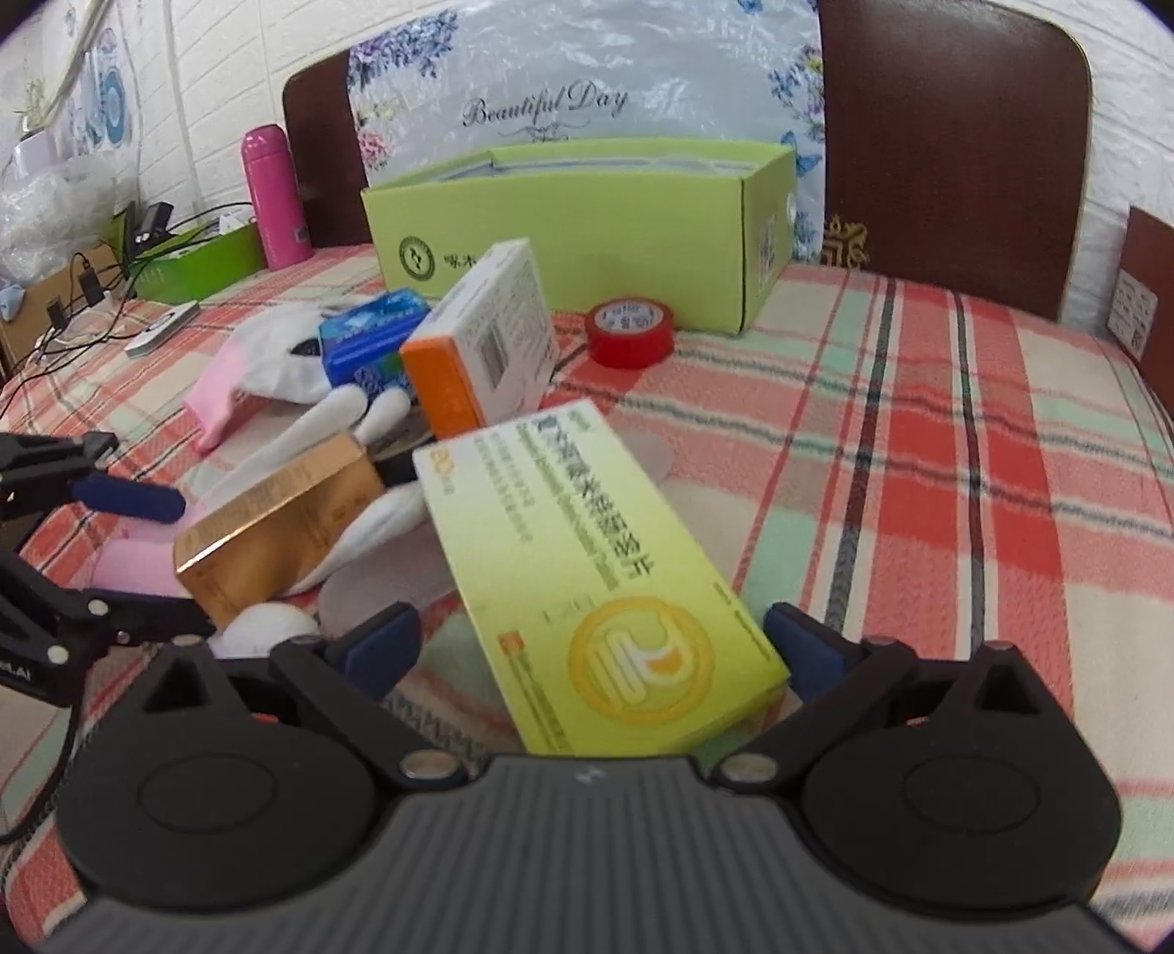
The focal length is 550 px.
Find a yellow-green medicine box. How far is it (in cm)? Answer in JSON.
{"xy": [617, 643], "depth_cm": 11.7}
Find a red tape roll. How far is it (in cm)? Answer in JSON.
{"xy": [629, 332], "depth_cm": 26.4}
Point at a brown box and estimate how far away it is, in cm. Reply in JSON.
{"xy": [263, 541], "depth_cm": 15.4}
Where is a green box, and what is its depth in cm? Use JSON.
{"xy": [682, 223], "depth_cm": 25.0}
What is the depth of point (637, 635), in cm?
11.9
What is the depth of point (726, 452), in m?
0.216
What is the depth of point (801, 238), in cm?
37.5
